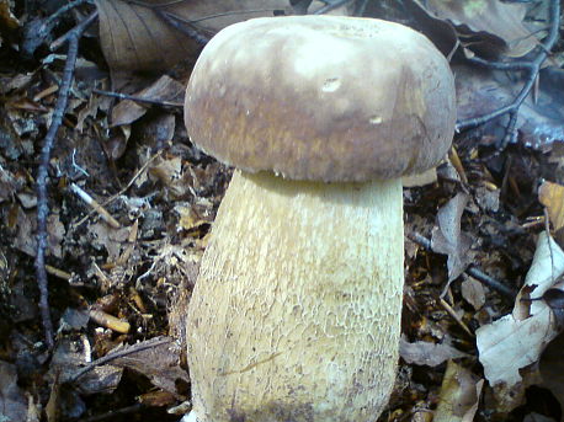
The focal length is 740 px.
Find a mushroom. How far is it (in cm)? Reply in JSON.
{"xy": [297, 256], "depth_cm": 22.4}
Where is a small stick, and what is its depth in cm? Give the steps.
Pixel: (44, 177)
Edge pixels: (47, 345), (74, 27)
Size in the image = sqrt((74 - 47)**2 + (345 - 27)**2) = 319 px
True size ~ 12.7 cm
Depth = focal length * true size / size in the image = 740 * 12.7 / 319 = 29.5 cm
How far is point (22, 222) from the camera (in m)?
0.293
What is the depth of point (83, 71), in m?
0.328
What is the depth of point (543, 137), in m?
0.362
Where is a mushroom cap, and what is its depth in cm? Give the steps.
Pixel: (323, 97)
Edge pixels: (187, 92), (453, 105)
Size in the image = sqrt((453 - 187)**2 + (105 - 92)**2) = 266 px
True size ~ 7.2 cm
Depth = focal length * true size / size in the image = 740 * 7.2 / 266 = 20.0 cm
